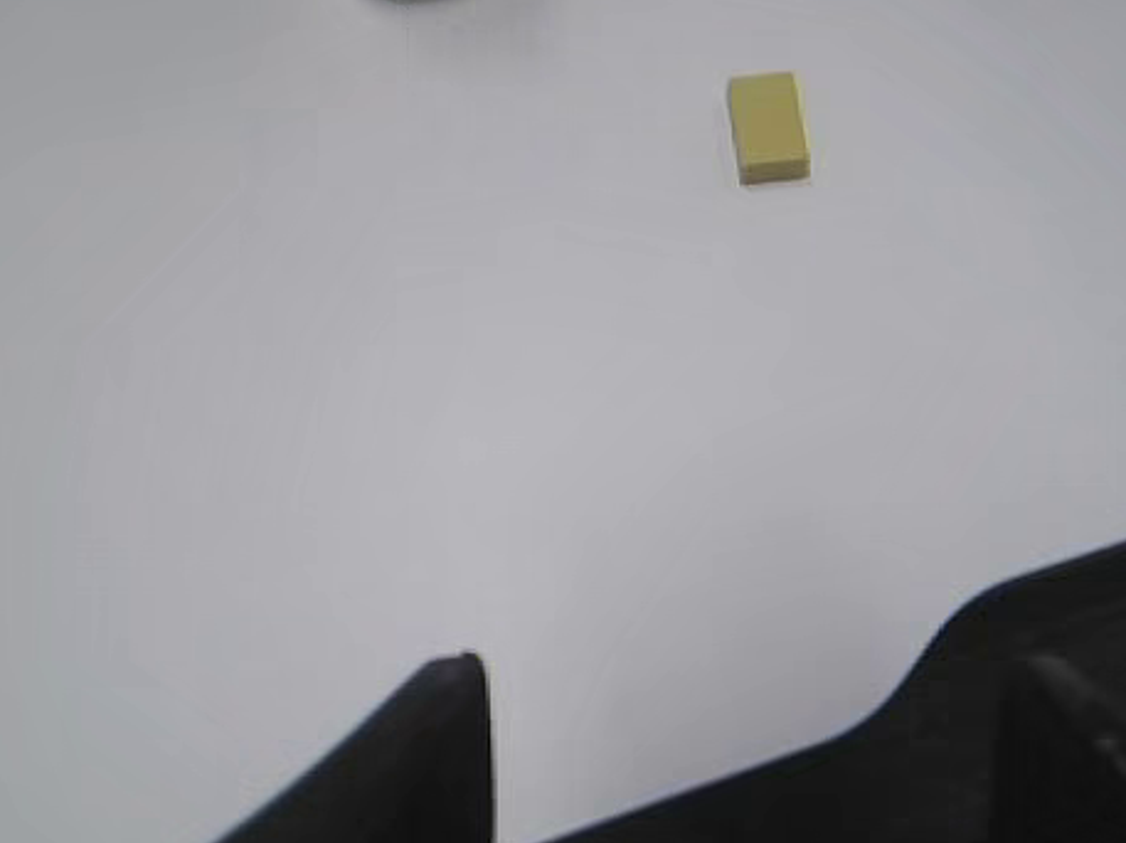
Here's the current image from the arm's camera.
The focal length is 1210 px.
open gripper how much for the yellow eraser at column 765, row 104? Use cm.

About 2.1 centimeters

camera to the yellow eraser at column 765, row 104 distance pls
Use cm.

About 37.9 centimeters

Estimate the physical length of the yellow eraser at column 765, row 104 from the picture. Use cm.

About 3.5 centimeters

